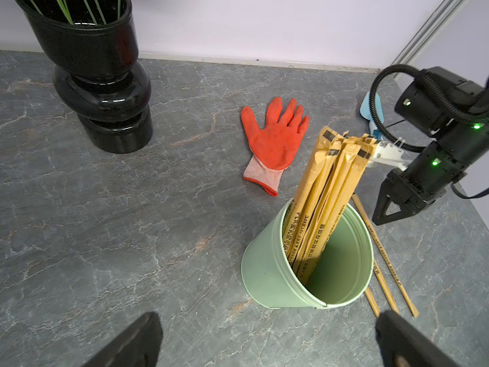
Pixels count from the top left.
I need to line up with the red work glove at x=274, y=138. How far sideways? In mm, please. Right: 20 mm.
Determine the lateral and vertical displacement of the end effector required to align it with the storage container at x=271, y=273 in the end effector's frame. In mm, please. Right: 7 mm / down: 75 mm.
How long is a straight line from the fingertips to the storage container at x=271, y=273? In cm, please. Approximately 12.8 cm.
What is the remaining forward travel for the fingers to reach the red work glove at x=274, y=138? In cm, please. Approximately 38.0 cm.
